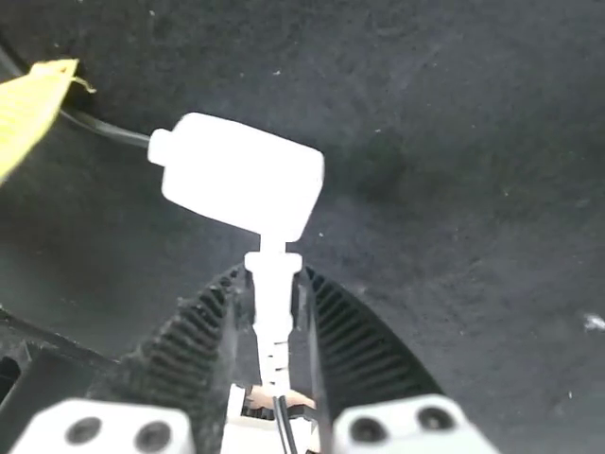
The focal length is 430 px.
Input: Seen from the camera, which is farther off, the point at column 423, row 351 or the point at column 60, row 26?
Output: The point at column 423, row 351.
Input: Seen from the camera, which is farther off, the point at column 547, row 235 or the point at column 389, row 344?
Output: The point at column 547, row 235.
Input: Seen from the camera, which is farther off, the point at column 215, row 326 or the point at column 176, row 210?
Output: The point at column 176, row 210.
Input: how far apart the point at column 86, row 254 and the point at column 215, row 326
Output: 11.9 cm.
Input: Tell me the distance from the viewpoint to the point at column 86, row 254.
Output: 19.4 cm.
